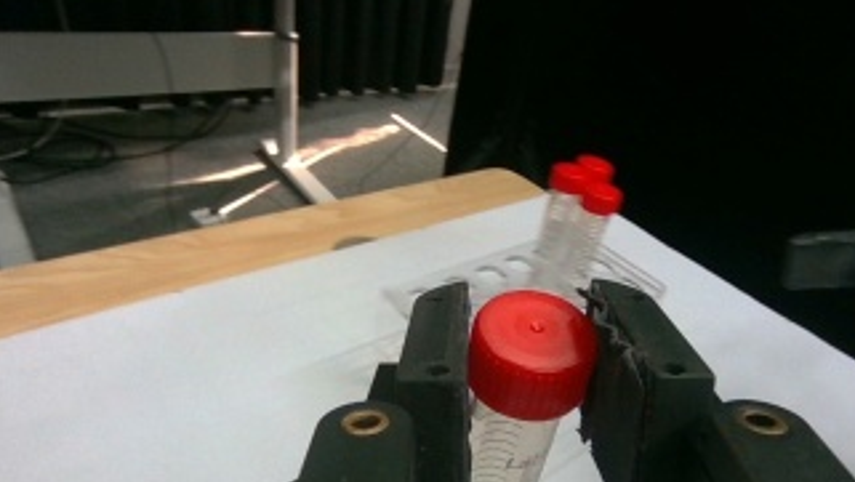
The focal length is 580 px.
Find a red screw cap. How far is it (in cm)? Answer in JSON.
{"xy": [523, 392], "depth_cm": 8.3}
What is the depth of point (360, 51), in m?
2.26
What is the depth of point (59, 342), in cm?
32.3
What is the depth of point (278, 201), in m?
1.65
